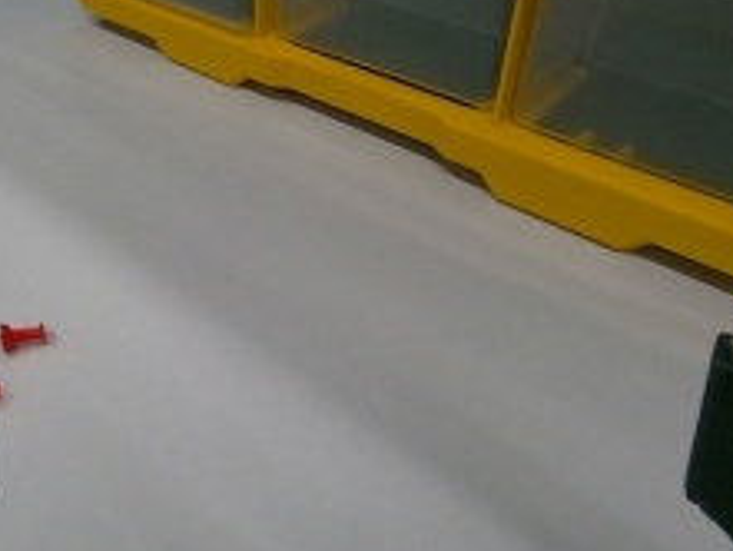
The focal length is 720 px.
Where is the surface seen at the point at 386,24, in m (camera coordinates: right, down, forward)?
(0.007, -0.099, 0.292)

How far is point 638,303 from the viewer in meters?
0.243

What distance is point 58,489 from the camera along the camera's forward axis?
176 millimetres

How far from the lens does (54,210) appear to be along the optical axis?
10.37 inches

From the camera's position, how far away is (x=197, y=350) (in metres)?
0.216

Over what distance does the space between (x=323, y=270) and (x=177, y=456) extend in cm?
8.5

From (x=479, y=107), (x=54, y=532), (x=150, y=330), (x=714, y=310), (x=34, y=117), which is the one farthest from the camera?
(x=34, y=117)

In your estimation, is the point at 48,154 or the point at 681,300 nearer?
the point at 681,300

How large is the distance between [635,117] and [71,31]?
0.969ft

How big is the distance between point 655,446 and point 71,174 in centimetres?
22.8

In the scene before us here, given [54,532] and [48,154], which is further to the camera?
[48,154]

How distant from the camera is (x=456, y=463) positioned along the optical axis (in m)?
0.192

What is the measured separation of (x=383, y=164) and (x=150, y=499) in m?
0.169

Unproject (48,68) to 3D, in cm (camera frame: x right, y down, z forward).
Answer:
(-16.3, -10.6, 35.2)

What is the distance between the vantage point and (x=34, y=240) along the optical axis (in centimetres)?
24.9

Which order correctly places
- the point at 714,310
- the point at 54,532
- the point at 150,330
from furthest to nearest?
the point at 714,310, the point at 150,330, the point at 54,532

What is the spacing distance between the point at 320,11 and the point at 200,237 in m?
0.118

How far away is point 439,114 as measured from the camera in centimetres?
28.5

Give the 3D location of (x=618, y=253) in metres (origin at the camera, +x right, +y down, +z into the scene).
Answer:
(0.085, -0.007, 0.262)

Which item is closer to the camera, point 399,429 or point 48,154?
point 399,429

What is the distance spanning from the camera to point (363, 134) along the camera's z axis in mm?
314

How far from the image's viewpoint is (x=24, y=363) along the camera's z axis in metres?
0.206

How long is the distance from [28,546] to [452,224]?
17.6 cm
